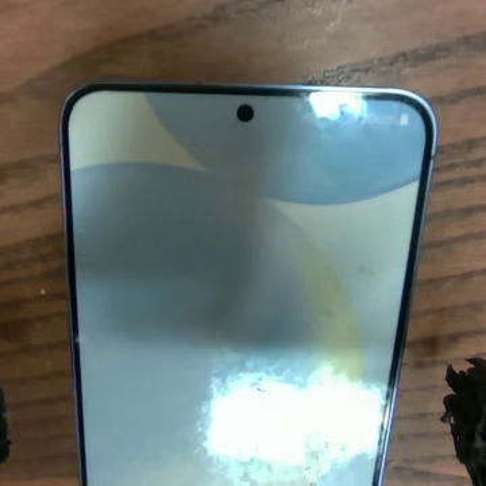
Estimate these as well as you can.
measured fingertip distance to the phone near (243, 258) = 3 cm
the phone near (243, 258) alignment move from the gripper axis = right by 1 cm; up by 3 cm
